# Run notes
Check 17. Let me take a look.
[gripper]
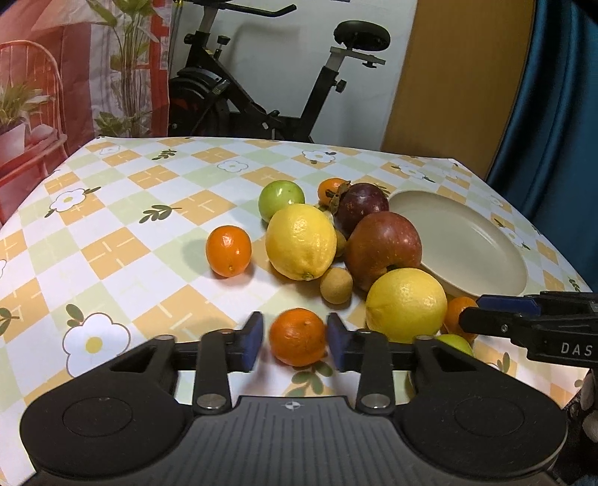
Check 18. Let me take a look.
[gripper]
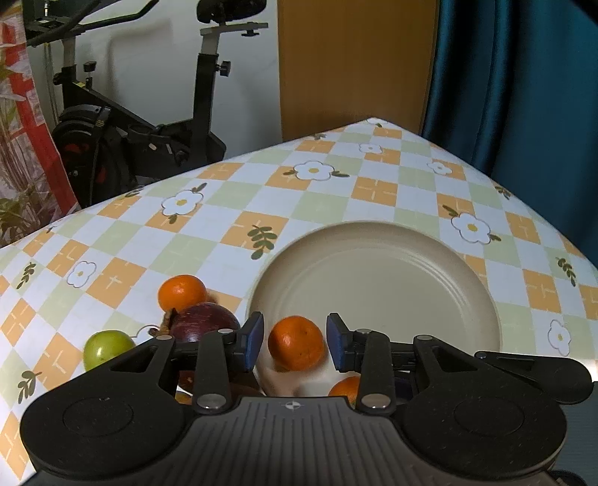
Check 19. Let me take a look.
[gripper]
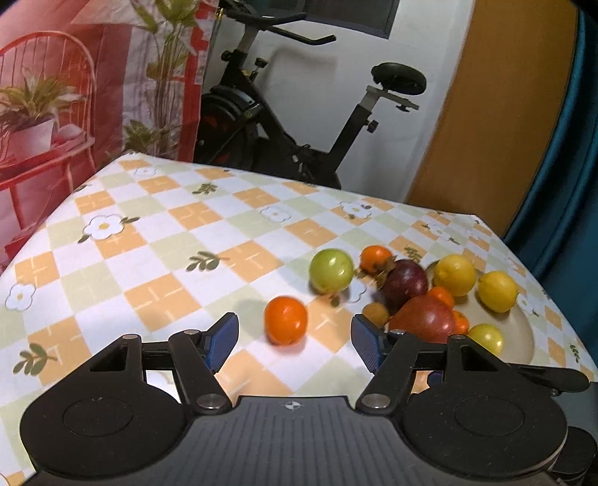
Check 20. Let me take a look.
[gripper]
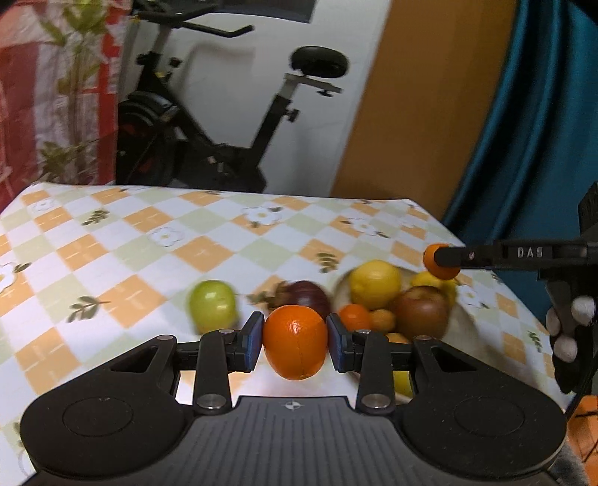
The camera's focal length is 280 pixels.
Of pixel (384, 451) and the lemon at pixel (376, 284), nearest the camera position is pixel (384, 451).
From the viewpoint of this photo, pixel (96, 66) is 61.3 cm away.
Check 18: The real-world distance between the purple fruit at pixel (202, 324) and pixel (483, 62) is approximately 64.0 cm.
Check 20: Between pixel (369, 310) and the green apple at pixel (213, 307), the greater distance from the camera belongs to pixel (369, 310).
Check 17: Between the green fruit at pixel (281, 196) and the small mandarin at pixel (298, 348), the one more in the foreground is the small mandarin.
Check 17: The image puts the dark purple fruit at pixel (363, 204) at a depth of 24.7 cm.
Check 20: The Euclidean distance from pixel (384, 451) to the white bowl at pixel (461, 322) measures 32.9 cm.
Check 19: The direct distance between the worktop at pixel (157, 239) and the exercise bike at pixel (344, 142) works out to 88.9 cm.
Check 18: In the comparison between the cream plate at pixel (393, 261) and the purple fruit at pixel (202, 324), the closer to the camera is the purple fruit.
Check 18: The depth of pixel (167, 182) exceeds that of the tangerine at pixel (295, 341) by 20.1 cm.
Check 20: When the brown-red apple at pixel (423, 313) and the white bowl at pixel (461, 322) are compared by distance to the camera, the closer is the brown-red apple.
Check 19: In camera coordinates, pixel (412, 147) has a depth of 117.7 cm.
